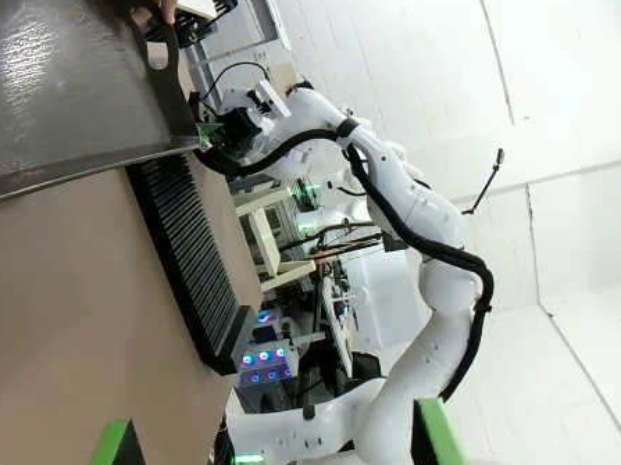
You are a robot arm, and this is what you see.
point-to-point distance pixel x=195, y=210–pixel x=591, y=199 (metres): 4.75
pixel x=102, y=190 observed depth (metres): 0.56
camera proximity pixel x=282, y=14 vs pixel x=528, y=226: pixel x=282, y=14
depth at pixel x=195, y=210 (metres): 0.80
